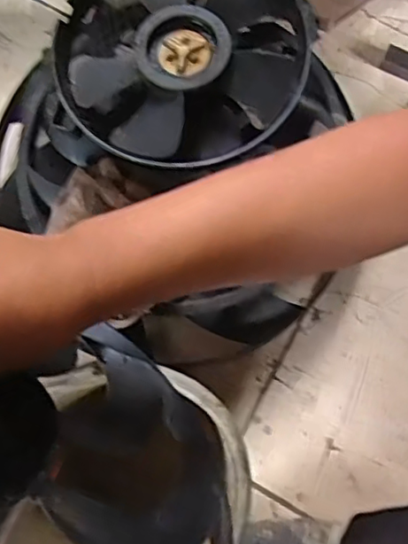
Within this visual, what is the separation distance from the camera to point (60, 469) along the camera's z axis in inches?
15.92

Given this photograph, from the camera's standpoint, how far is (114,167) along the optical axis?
0.70 metres

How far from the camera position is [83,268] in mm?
371

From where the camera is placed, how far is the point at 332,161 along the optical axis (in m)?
0.38

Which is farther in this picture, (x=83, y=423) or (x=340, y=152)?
(x=83, y=423)

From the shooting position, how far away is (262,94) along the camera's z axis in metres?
0.69

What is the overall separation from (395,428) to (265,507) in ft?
0.59

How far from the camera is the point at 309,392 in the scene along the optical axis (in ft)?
2.52

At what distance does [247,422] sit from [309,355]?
0.11m

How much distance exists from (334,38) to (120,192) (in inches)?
14.47

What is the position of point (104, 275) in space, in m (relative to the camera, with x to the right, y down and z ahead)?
(-0.058, 0.000, 0.370)

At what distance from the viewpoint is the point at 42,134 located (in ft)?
2.46

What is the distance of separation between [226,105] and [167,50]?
0.313 ft

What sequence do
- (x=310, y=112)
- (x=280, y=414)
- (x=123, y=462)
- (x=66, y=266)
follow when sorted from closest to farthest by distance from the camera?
1. (x=66, y=266)
2. (x=123, y=462)
3. (x=310, y=112)
4. (x=280, y=414)

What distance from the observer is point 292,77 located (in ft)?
2.29

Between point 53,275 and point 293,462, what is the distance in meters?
0.51

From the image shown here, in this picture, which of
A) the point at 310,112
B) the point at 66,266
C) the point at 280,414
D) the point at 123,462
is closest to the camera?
the point at 66,266

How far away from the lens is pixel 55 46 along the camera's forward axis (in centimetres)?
65.9

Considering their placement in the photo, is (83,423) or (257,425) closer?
(83,423)

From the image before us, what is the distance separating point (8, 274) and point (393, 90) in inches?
23.43

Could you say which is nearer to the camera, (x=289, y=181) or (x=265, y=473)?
(x=289, y=181)

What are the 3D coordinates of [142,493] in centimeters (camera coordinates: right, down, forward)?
(-3.5, 13.3, 41.3)

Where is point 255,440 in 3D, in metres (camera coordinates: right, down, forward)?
(0.066, 0.198, 0.779)
